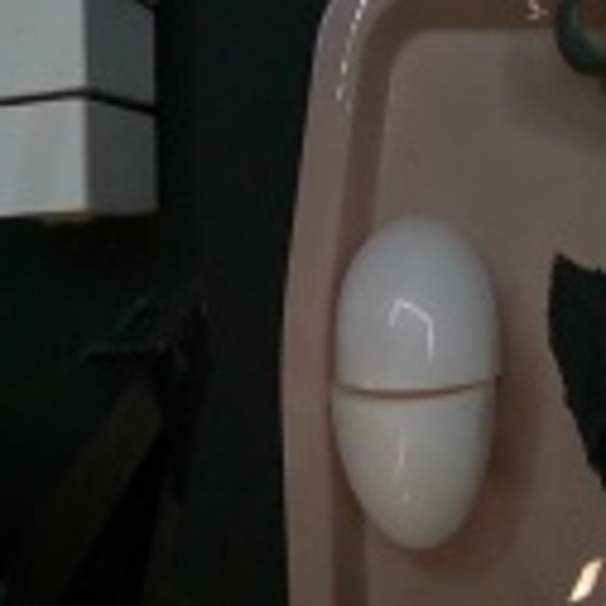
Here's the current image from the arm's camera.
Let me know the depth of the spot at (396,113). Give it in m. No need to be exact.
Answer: Maybe 0.21 meters.
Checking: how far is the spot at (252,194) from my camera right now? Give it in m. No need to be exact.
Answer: It's roughly 0.23 meters from the lens.
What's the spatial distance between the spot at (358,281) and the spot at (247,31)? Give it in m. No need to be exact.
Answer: Around 0.07 meters.
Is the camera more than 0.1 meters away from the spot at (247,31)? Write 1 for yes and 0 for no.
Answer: 1
